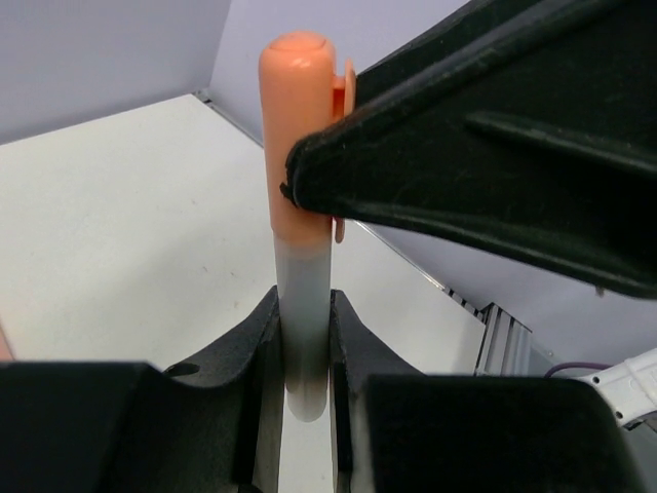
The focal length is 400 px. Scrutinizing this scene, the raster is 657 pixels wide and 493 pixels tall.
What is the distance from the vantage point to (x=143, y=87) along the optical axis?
65.9 centimetres

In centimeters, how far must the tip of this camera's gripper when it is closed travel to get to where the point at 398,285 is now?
55.1

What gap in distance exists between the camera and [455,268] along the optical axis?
0.77 meters

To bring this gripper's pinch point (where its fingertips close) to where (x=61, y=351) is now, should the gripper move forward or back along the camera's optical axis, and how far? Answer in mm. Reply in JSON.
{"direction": "forward", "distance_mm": 240}

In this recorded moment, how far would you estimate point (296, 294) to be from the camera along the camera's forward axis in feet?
0.35

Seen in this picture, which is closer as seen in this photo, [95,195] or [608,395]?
[608,395]

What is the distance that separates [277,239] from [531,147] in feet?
0.19

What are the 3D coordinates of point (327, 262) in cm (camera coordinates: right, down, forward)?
(0.0, 0.3, 10.4)

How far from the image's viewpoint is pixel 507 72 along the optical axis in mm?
70

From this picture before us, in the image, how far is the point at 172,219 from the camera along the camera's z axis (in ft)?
1.82

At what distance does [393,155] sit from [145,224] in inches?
20.39

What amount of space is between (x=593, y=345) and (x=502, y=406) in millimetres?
843

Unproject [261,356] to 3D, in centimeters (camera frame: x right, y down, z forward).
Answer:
(-1.4, 2.3, 8.6)

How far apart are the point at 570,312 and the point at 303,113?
777mm

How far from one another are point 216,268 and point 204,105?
38.1 cm

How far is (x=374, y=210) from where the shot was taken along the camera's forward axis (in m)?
0.08

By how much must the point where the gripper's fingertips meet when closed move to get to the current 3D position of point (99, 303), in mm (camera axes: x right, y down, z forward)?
(-243, 42, 285)

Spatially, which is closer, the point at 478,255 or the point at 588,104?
the point at 588,104

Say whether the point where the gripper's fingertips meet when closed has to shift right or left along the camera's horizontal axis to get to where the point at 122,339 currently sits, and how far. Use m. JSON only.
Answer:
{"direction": "left", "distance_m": 0.211}

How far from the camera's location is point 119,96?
628 mm

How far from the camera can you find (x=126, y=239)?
500 mm

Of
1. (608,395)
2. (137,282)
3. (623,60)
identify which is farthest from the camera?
(137,282)

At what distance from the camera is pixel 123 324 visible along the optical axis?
43.4cm

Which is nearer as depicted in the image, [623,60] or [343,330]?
[623,60]

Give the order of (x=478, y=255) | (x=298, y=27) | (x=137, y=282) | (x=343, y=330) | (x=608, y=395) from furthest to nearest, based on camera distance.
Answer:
(x=478, y=255)
(x=298, y=27)
(x=137, y=282)
(x=608, y=395)
(x=343, y=330)

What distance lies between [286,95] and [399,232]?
709mm

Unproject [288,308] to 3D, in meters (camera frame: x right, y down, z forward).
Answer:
(-0.010, 0.016, 0.111)
